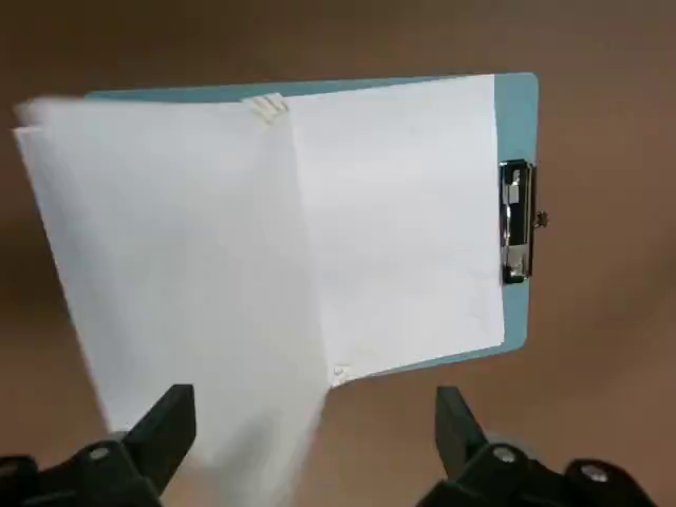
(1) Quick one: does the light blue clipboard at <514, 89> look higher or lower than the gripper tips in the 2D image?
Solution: higher
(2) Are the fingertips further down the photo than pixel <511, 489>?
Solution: no
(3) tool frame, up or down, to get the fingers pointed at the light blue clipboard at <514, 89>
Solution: up
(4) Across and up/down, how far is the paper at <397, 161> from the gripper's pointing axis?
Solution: right: 47 mm; up: 103 mm
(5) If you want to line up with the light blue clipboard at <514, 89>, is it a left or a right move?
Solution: right
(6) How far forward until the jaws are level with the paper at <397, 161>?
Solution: 152 mm
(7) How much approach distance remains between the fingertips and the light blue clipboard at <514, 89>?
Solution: 166 mm
